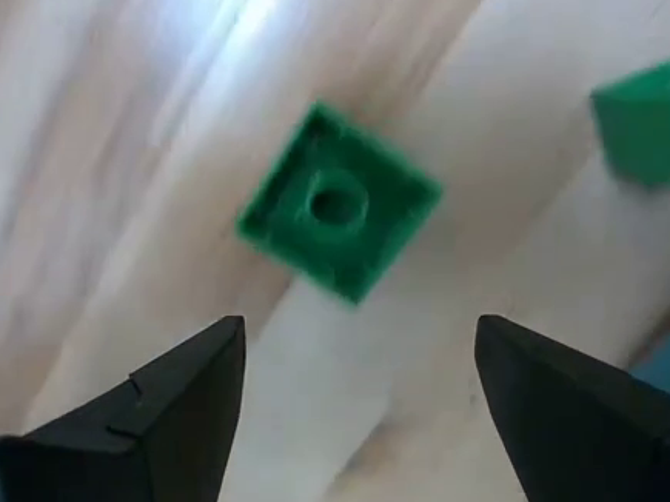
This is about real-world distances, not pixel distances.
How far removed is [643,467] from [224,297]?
0.317ft

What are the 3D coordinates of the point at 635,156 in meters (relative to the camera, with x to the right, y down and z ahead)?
(0.065, -0.021, 0.111)

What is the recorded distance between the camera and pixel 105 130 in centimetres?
11.6

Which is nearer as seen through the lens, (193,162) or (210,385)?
(210,385)

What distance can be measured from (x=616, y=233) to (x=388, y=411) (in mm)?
77

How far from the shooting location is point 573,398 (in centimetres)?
7.4

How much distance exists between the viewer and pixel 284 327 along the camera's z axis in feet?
0.438

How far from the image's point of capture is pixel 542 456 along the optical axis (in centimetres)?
8.2

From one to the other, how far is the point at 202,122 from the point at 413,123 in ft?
0.163

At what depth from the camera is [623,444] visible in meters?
0.065

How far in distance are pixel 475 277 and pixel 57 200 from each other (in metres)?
0.108

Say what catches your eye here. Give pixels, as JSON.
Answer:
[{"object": "green brick", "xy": [339, 207]}]

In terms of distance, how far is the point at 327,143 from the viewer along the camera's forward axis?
4.44 inches

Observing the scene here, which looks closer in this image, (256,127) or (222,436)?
(222,436)

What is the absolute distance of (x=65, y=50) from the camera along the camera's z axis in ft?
0.362

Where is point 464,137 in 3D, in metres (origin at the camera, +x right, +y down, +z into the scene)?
(0.031, -0.027, 0.120)

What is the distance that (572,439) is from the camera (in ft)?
0.245

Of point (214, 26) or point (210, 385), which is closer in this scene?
point (210, 385)
